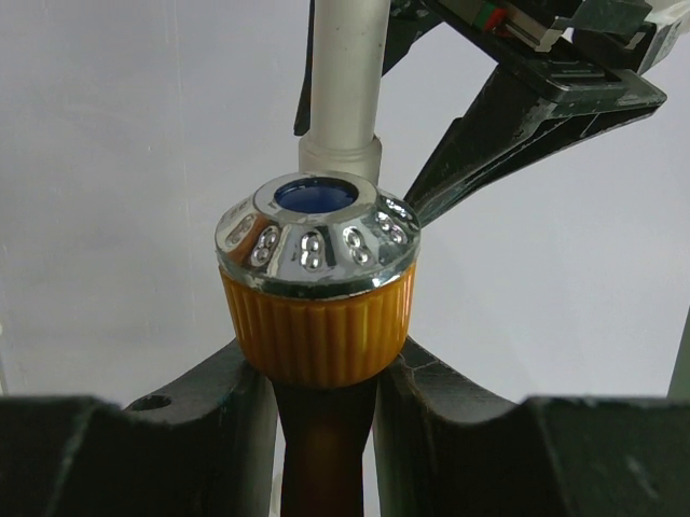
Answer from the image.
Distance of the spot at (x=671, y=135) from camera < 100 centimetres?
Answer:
yes
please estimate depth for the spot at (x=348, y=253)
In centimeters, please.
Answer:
approx. 7.8 centimetres
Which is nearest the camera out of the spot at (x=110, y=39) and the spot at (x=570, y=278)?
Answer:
the spot at (x=110, y=39)
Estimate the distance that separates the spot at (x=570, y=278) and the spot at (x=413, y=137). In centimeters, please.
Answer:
approx. 29.5 centimetres
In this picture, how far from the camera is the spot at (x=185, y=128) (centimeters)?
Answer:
approx. 51.8 centimetres
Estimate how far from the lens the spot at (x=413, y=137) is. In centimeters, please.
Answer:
approx. 56.0 centimetres
